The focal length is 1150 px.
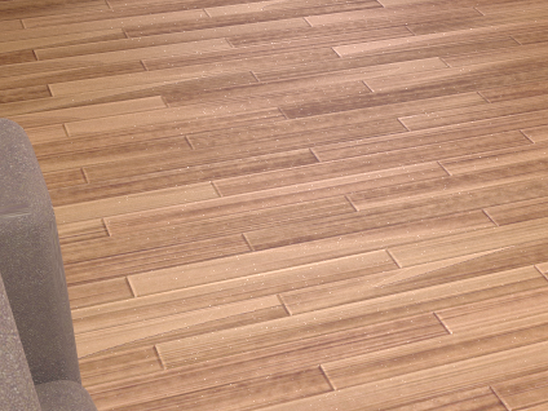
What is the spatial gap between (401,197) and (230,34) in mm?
1112

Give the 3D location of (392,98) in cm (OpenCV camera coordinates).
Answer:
(34, -30, 326)

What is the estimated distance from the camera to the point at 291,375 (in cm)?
220

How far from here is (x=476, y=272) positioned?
250 centimetres

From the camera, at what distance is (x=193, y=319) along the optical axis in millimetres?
2364

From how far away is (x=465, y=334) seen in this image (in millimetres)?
2303

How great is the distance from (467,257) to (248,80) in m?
1.07

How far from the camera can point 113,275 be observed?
2507mm

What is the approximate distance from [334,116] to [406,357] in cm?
107

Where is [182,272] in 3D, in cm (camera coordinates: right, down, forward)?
(-20, 15, 252)

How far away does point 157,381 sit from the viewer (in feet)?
7.20

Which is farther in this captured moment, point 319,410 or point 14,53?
point 14,53

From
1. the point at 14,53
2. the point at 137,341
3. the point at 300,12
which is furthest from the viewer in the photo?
the point at 300,12

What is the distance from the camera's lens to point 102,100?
3.26 meters

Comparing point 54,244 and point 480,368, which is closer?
point 54,244

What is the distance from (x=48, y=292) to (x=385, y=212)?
4.90ft

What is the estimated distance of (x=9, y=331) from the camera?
1.06 meters

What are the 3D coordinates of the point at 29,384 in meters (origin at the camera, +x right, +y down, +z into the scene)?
(-0.22, 0.16, 1.06)

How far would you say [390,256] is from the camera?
2.55 m

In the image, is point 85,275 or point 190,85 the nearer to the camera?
point 85,275

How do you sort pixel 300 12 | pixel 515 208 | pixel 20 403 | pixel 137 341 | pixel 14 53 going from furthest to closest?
pixel 300 12 → pixel 14 53 → pixel 515 208 → pixel 137 341 → pixel 20 403

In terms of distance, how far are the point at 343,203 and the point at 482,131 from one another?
1.79ft

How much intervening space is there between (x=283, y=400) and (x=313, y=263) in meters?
0.47
